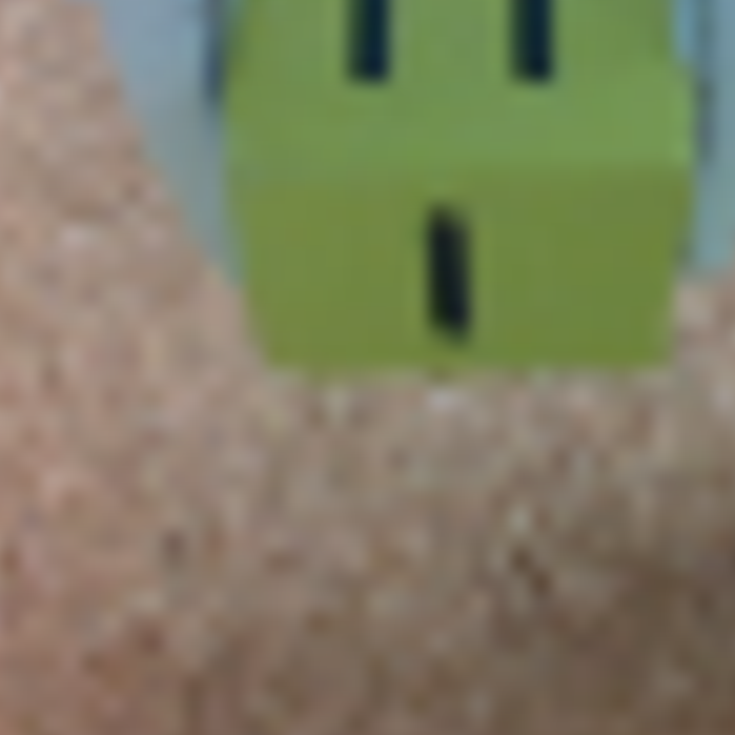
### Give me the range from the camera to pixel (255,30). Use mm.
The camera is 165 mm from pixel (255,30).

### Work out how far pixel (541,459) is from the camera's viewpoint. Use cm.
About 25.9 cm.

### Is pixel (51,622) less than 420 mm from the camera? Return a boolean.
true

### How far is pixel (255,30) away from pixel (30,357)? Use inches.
Approximately 4.4 in.

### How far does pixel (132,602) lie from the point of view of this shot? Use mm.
Close to 250 mm.

